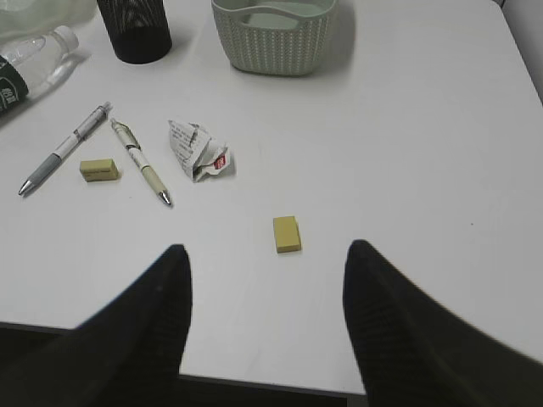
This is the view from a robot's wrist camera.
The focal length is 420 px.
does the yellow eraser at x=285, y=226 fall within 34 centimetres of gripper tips yes
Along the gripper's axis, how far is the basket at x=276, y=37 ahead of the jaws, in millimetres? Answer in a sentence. The approach depth from the fingertips to the basket at x=276, y=37 is about 405 millimetres.
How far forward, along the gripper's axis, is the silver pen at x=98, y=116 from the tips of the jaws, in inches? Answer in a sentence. The remaining forward travel before the fingers are even with the silver pen at x=98, y=116 is 15 inches.
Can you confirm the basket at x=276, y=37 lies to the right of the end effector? yes
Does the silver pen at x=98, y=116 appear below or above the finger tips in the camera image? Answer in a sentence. In the camera image, the silver pen at x=98, y=116 is above the finger tips.
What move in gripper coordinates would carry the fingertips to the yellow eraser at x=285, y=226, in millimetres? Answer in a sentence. In the end effector's own frame, reaching the yellow eraser at x=285, y=226 takes a move of 19 millimetres right, 117 millimetres down and 232 millimetres forward.
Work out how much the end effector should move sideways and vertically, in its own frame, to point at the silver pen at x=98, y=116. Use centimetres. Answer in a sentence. Aligning the claw with the silver pen at x=98, y=116 in the gripper frame takes 19 centimetres left and 5 centimetres down.
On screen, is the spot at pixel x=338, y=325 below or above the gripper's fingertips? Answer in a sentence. The spot at pixel x=338, y=325 appears below the gripper's fingertips in the camera image.
